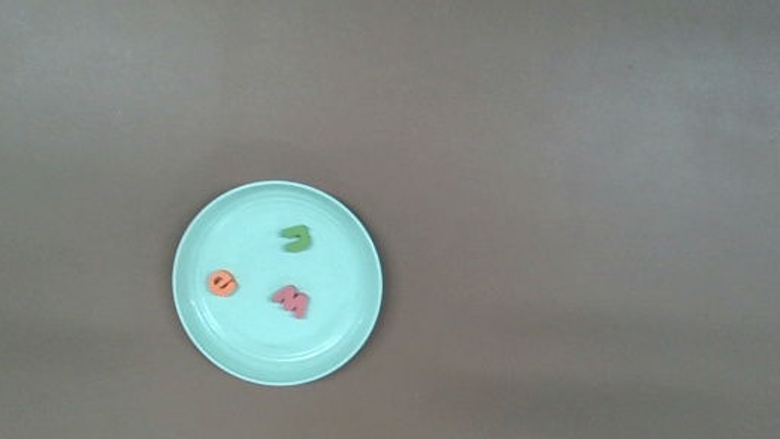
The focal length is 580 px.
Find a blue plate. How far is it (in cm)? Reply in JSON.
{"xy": [251, 335], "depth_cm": 57.8}
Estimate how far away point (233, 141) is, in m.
0.549
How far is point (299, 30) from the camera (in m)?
0.530
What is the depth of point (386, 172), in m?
0.553
